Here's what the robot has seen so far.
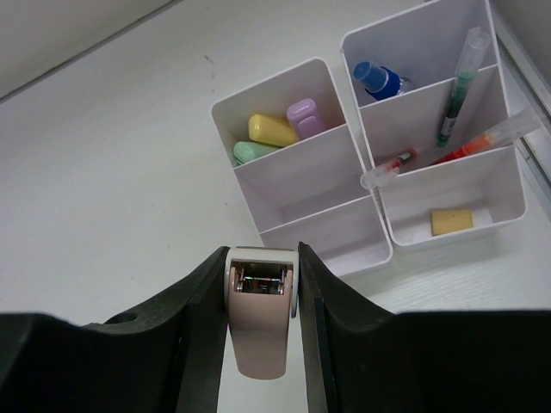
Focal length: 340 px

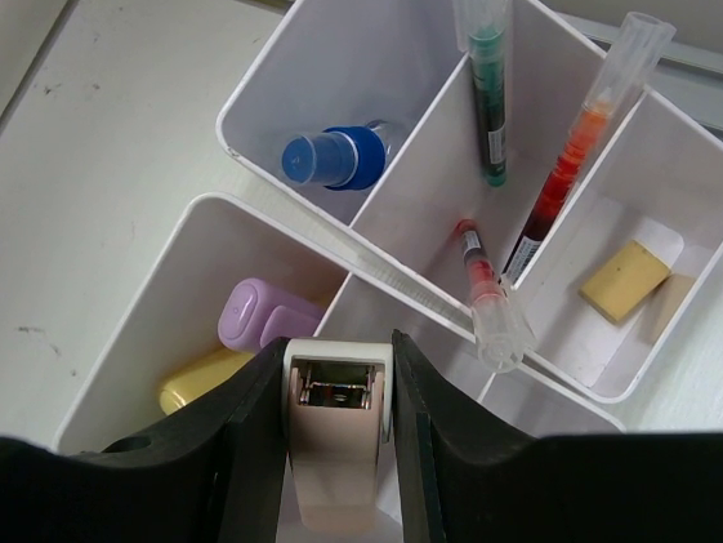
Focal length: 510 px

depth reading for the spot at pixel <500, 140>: 20.4cm.
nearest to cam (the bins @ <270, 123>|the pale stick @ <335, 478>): The pale stick.
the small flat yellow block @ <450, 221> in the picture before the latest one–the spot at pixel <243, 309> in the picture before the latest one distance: 24.4cm.
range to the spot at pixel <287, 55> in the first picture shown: 41.1cm.
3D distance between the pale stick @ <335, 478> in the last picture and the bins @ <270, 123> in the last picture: 11.1cm.
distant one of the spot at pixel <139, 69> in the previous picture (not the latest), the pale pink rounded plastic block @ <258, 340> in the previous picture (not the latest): The spot at pixel <139, 69> in the previous picture (not the latest).
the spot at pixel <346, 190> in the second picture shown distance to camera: 18.1cm.
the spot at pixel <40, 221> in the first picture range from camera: 47.5cm.
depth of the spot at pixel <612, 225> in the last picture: 24.0cm.
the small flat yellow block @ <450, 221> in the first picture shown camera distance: 29.8cm.
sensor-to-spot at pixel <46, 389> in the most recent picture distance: 31.8cm.
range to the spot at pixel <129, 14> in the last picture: 37.0cm.
